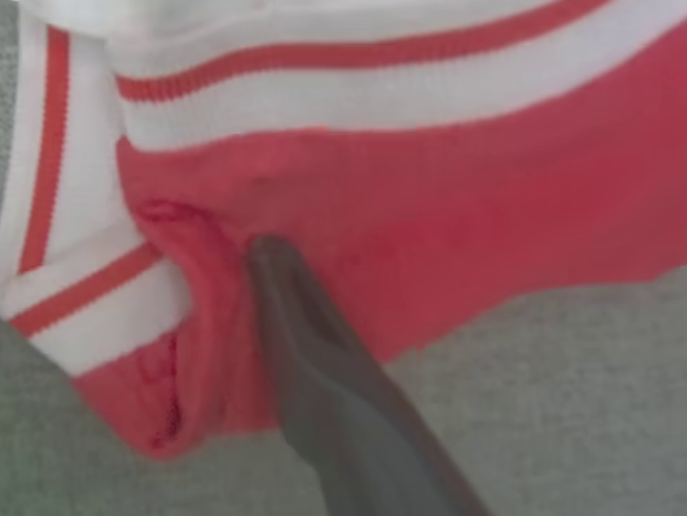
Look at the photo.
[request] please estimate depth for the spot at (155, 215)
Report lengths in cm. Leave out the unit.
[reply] 10
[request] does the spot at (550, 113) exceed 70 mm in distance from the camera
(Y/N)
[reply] Y
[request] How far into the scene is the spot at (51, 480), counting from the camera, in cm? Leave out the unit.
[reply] 10
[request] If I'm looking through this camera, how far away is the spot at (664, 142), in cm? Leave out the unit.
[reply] 12
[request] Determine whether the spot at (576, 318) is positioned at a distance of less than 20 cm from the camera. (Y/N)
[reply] Y
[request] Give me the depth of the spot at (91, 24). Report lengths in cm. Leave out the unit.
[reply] 9
